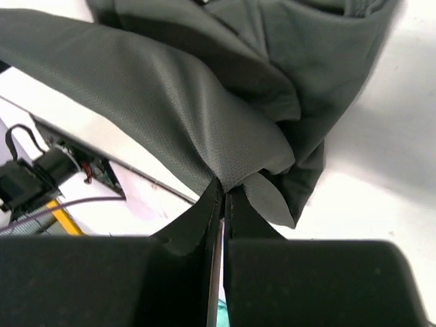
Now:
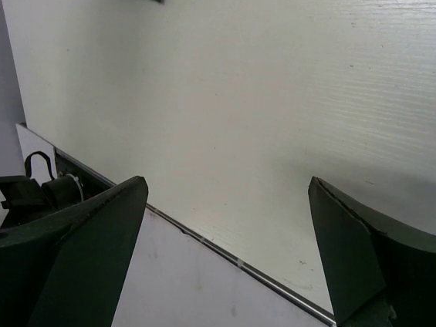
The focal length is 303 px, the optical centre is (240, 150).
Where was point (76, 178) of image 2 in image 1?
[65, 149]
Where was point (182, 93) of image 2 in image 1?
hidden
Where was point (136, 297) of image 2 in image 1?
hidden
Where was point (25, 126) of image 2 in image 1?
out of view
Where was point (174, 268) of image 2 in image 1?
hidden
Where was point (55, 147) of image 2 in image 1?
[30, 113]
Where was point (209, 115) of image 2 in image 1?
hidden
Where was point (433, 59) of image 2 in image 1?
out of view
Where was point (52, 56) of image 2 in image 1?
out of view
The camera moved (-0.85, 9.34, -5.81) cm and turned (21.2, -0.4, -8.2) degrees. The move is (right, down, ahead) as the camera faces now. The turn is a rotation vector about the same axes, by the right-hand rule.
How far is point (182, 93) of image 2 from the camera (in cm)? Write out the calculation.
Same point in image 1: hidden, so can't triangulate
Estimated depth: about 35.8 cm
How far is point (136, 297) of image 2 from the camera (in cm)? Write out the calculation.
Same point in image 1: hidden, so can't triangulate
Estimated depth: about 58.8 cm
